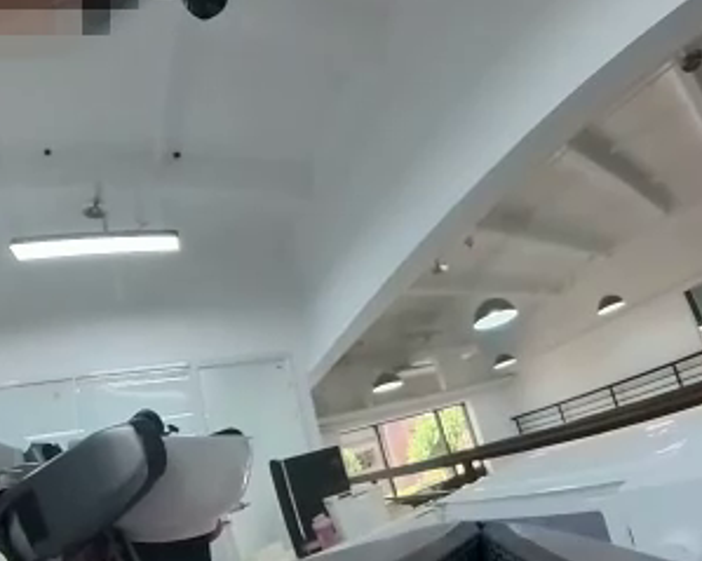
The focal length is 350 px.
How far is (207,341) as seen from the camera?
403.5 cm

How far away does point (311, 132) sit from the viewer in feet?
11.078

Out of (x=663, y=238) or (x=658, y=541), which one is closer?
(x=658, y=541)

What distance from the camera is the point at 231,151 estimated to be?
3419 millimetres

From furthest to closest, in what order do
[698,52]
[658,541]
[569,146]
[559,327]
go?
[559,327] > [569,146] > [698,52] > [658,541]

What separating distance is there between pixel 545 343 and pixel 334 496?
19.702ft

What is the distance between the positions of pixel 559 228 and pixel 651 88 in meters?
2.831

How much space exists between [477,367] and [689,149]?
17.569 feet

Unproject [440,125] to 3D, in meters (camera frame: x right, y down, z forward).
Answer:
(0.485, -0.948, 2.070)

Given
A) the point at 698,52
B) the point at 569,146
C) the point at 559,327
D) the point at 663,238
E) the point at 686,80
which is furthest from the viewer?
the point at 559,327

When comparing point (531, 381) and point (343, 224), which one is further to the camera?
point (531, 381)

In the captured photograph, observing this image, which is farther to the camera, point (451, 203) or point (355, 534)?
point (451, 203)

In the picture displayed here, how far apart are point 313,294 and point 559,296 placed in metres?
5.144

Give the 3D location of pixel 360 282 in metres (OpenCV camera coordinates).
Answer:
(0.073, 0.018, 2.980)

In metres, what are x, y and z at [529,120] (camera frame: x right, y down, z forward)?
(0.759, -0.770, 1.454)

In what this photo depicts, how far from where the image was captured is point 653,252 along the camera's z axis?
4.993 m

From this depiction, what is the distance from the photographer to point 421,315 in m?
6.614

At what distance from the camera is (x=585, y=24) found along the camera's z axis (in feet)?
3.873

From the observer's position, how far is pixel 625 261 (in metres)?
5.481

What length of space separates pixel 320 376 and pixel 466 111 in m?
3.317

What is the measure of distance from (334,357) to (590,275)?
5.538 m

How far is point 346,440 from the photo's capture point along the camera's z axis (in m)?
6.006

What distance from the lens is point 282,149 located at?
349.1 cm
